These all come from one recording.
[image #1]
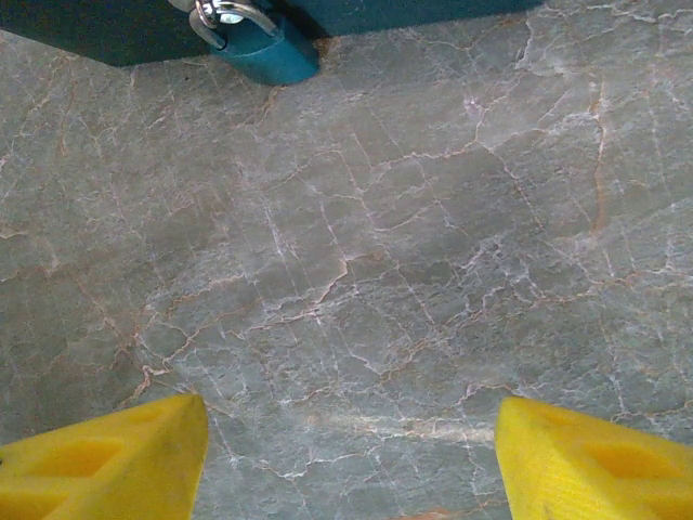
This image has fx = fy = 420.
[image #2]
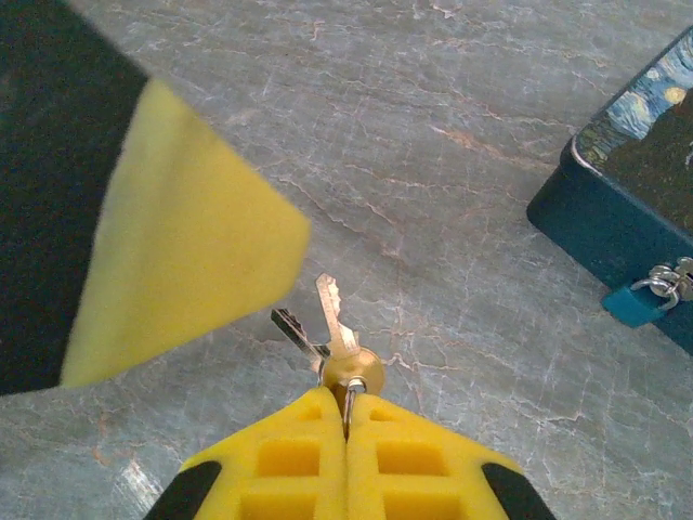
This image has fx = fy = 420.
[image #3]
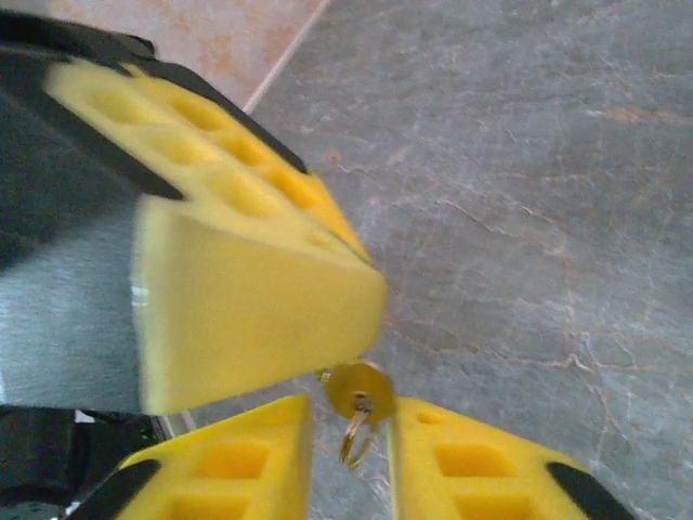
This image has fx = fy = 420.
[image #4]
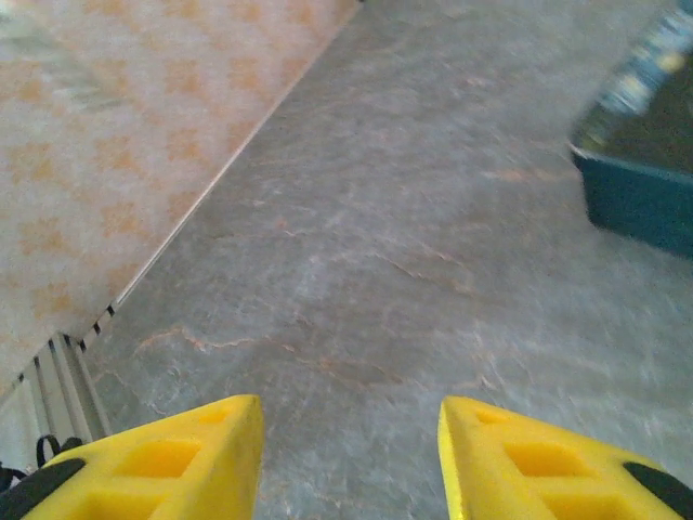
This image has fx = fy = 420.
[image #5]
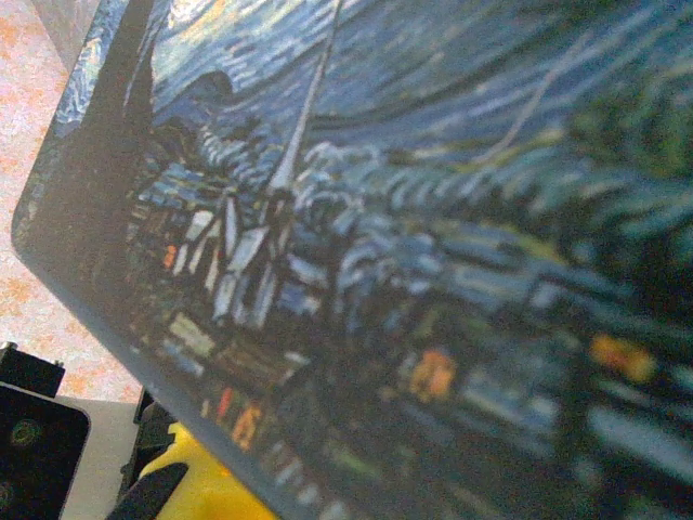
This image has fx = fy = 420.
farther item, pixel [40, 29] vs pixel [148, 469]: Pixel [40, 29]
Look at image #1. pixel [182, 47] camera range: 14.2cm
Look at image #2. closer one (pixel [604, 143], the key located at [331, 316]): The key located at [331, 316]
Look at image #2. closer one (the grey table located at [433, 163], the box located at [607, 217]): The box
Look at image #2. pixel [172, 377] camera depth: 25.2cm
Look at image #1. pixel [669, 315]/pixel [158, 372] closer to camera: Pixel [669, 315]
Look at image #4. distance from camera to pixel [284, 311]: 38.6cm
